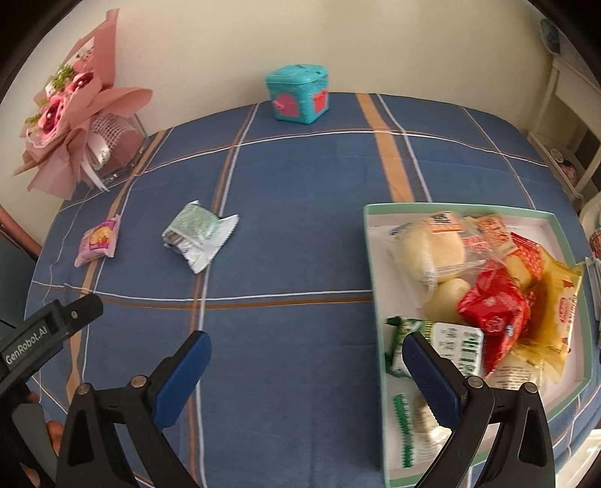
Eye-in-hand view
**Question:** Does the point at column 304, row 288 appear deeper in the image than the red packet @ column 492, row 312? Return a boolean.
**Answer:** true

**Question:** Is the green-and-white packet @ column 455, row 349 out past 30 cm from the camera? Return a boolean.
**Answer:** false

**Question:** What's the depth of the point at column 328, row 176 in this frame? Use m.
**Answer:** 0.25 m

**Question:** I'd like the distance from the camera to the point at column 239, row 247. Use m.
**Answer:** 0.22 m

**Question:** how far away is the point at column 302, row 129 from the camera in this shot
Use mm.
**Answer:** 303 mm

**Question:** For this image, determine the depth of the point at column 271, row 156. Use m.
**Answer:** 0.28 m

